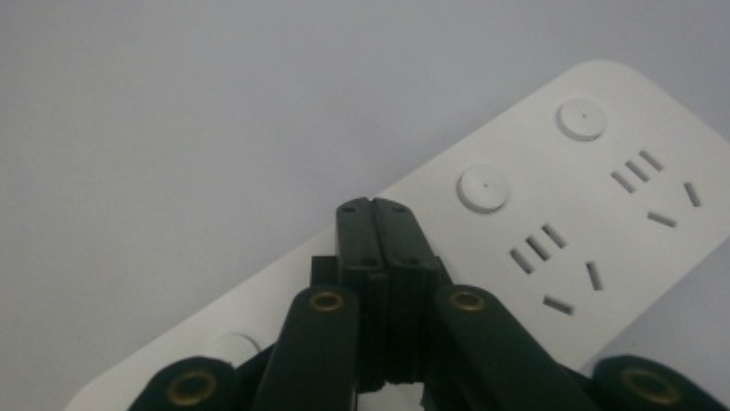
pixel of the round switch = (484, 188)
